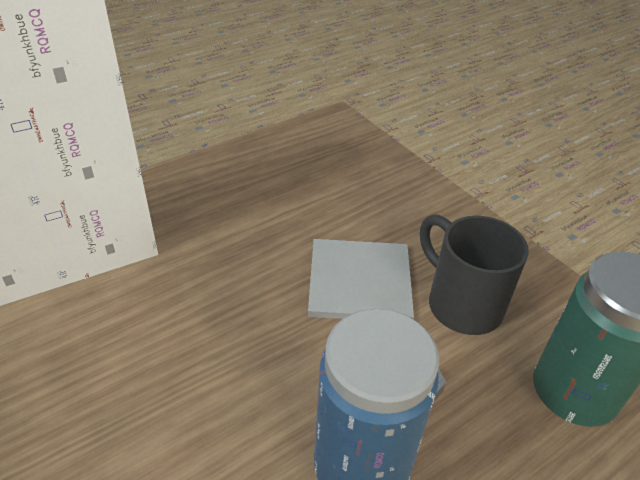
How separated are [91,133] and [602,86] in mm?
2106

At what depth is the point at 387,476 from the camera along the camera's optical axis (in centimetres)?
36.7

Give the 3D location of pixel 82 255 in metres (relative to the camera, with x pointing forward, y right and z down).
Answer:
(0.533, -0.215, 0.014)

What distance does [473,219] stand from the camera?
0.514 m

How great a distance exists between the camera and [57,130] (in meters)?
0.449

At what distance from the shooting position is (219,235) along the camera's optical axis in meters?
0.601

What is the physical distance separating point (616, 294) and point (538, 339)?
146mm

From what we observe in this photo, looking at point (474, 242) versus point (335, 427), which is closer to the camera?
point (335, 427)

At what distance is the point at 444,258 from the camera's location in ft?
1.617

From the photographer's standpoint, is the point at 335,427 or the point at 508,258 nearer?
the point at 335,427

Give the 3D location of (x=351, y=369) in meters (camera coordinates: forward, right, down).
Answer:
(0.323, 0.017, 0.071)

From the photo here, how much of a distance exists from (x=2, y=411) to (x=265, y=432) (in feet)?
0.661

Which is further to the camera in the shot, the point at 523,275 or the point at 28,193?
the point at 523,275

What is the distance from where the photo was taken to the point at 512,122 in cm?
192.8

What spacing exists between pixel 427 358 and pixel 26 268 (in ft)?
1.202

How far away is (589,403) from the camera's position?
0.433 meters

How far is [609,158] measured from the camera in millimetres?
1797
